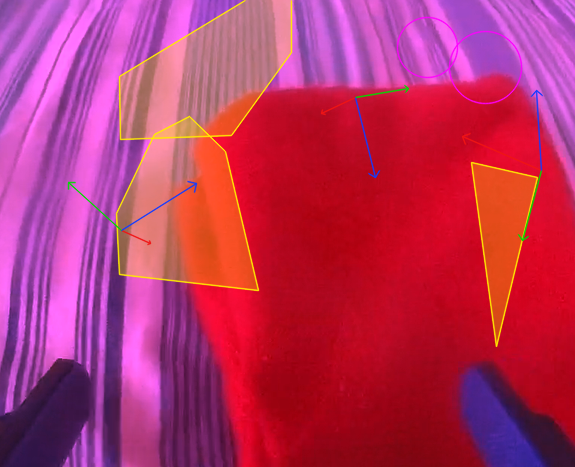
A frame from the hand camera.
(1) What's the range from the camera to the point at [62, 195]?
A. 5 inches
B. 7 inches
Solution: B.
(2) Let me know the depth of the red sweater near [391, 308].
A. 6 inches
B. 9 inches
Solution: A.
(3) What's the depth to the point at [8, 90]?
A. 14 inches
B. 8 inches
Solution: B.
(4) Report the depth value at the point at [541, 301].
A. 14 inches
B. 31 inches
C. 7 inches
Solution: C.
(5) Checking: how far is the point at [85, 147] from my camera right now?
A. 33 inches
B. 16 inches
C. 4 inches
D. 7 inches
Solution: D.
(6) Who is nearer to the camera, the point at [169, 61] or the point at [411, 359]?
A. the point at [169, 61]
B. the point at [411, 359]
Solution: B.
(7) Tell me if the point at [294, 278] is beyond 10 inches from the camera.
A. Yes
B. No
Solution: B.
